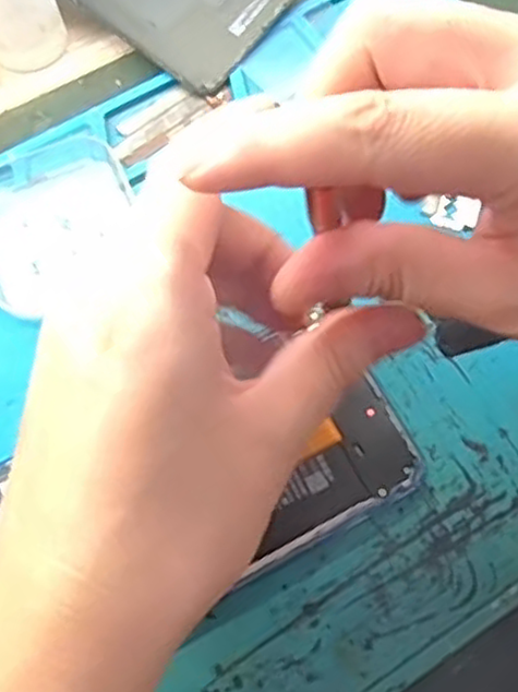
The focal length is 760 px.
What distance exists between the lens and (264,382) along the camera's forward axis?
19.5 centimetres

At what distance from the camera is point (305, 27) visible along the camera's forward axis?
330 millimetres

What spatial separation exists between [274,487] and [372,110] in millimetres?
96

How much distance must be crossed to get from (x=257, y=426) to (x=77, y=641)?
2.43 inches

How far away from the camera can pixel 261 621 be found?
0.839 ft

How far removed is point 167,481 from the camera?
17.4cm

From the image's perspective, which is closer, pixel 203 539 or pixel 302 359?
pixel 203 539

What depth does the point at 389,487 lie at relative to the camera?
0.26 metres

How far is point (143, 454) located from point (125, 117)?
0.19 meters

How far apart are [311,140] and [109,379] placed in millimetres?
69

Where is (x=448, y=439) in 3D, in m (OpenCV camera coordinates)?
(0.067, 0.033, 0.272)

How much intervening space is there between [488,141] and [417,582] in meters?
0.16

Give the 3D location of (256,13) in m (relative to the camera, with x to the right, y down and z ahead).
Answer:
(-0.001, -0.146, 0.325)

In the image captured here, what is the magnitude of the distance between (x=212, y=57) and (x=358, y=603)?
225 mm

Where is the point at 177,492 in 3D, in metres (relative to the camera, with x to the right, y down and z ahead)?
(-0.018, 0.033, 0.175)

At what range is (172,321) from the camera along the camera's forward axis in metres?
0.17

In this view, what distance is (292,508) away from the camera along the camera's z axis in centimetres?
25.9

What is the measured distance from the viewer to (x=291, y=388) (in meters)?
0.20

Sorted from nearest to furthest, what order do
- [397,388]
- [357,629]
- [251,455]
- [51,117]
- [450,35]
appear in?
[450,35]
[251,455]
[357,629]
[397,388]
[51,117]

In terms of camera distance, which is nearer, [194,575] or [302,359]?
[194,575]

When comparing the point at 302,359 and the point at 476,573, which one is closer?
the point at 302,359

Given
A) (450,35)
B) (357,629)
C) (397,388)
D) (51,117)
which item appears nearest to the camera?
(450,35)

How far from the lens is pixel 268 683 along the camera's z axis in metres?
0.25
